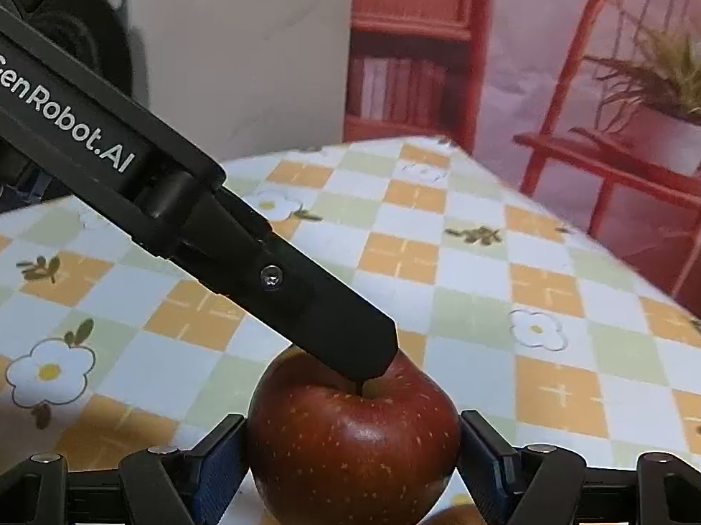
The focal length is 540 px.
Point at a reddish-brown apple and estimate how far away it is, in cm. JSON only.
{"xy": [347, 465], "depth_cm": 11.5}
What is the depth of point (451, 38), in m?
0.719
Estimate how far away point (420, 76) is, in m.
0.764
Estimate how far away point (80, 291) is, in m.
0.329
